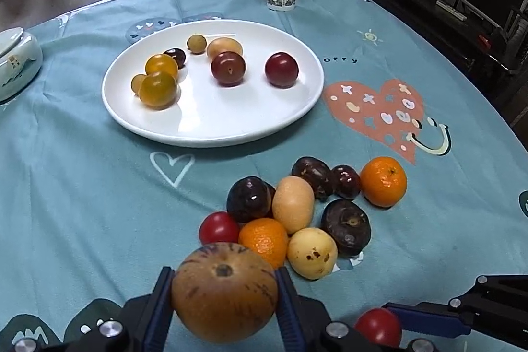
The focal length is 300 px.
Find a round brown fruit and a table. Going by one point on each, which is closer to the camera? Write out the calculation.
Round brown fruit: pixel (226, 299), depth ≈ 9.7 cm
Table: pixel (55, 192), depth ≈ 26.5 cm
Depths: 9.7 < 26.5
Closer: round brown fruit
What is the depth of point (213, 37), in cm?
37.6
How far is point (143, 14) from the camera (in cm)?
45.8
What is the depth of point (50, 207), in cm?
25.5
